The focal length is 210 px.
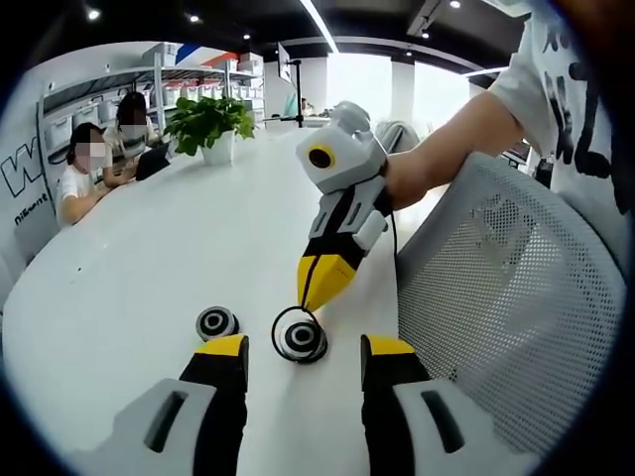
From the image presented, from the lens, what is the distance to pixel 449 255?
209mm

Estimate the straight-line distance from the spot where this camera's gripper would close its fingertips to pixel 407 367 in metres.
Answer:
0.057

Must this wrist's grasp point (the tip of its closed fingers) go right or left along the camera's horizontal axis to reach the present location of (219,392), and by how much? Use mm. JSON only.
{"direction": "left", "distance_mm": 41}

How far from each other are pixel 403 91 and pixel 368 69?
0.927 metres

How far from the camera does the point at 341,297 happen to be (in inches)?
9.20

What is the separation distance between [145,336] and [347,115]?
329 mm

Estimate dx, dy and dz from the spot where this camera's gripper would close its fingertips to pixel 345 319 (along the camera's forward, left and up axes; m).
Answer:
(0.093, -0.030, -0.024)

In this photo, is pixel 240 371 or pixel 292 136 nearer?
pixel 240 371

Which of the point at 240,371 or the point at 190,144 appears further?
the point at 190,144

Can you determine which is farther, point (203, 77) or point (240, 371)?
point (203, 77)

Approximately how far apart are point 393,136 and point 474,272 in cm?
72.0

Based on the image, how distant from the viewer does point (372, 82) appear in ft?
11.777

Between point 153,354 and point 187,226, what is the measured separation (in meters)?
0.269

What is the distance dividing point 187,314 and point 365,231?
0.217 m

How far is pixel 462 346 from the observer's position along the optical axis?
141mm

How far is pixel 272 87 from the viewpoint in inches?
151.20

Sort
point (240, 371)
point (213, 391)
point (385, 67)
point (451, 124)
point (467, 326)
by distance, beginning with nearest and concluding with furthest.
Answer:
point (213, 391) < point (240, 371) < point (467, 326) < point (451, 124) < point (385, 67)

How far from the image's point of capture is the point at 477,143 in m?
0.185

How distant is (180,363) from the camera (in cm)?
15.5

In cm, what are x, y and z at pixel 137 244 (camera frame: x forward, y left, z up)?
(31.7, 36.0, -0.7)

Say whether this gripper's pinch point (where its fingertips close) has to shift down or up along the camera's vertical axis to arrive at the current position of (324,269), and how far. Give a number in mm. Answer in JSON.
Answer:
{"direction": "up", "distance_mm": 36}

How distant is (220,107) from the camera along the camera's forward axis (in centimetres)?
60.4

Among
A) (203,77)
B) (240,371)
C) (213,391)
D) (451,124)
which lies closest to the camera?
(213,391)

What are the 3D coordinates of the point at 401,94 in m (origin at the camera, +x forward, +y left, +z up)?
(3.532, -1.952, 3.257)

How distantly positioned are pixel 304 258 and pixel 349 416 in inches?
5.93

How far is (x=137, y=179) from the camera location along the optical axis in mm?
694

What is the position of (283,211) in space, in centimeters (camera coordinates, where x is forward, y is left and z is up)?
(39.4, 5.8, 5.6)
